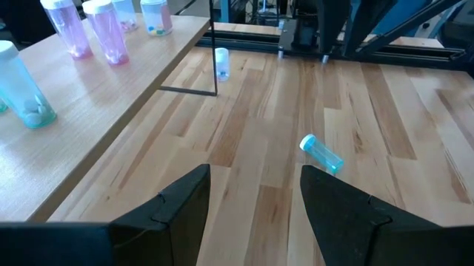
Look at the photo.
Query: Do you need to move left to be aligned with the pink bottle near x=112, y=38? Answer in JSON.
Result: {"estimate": true}
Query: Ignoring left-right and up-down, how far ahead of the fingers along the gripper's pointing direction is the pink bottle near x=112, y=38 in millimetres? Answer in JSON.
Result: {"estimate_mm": 172}
